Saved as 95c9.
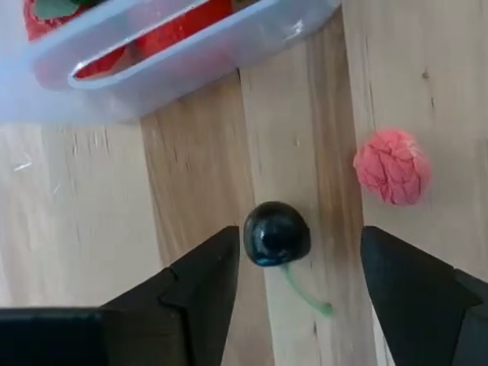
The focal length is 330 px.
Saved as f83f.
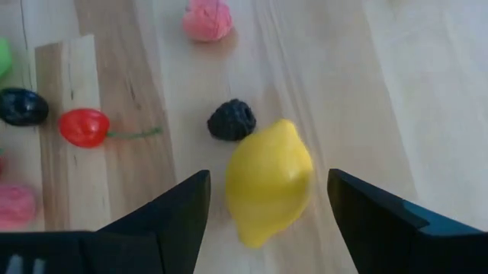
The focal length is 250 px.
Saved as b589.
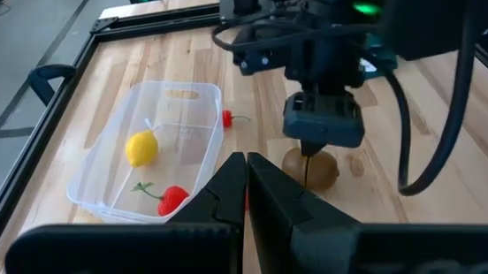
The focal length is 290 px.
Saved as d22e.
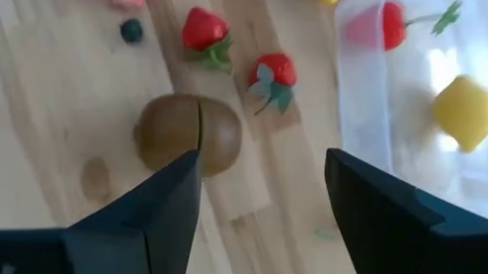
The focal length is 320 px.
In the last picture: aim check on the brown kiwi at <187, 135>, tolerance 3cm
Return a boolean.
False
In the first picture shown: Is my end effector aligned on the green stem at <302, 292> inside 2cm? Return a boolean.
False
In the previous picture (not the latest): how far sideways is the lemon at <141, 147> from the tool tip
With respect to the gripper tips, the lateral displacement of the lemon at <141, 147> is 13.1cm left.
